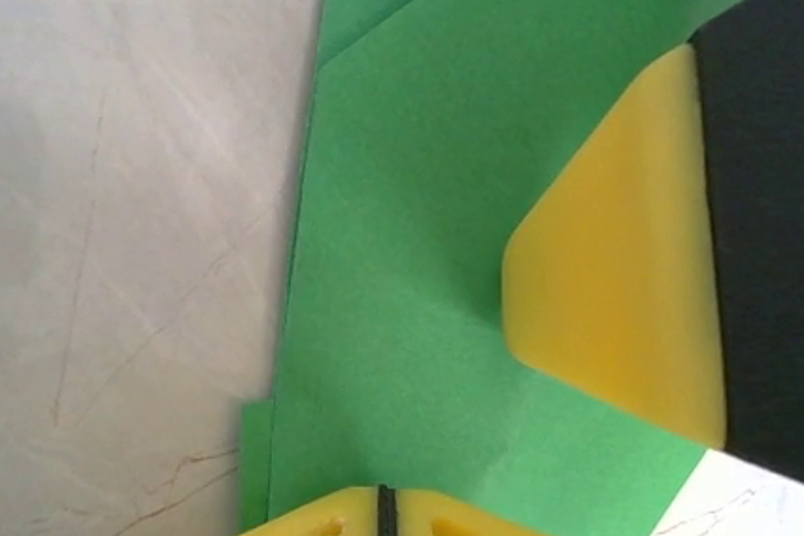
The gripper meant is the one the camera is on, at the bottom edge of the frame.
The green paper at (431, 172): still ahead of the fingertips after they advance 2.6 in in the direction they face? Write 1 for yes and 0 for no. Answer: 0
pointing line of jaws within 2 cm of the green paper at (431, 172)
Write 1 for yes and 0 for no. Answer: 0
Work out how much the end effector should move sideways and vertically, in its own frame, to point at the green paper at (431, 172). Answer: right: 0.2 in / up: 1.5 in
